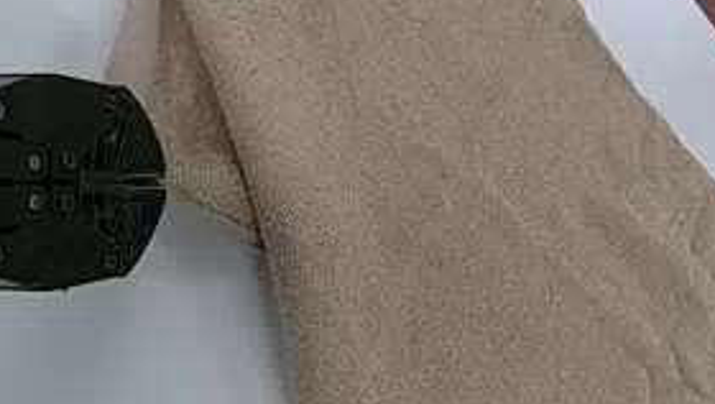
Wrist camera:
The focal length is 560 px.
1. What's the z-distance of the point at x=683, y=198 from the camera, in m?
About 0.403 meters.
2. Which has the larger distance to the camera, the towel @ x=448, y=195 or the point at x=241, y=254?
The towel @ x=448, y=195.
3. Which is closer to the camera if you compare the point at x=256, y=359 and the point at x=647, y=395?
The point at x=256, y=359.
4. Distance of the point at x=471, y=65 from the lens, in m?
About 0.323 meters.
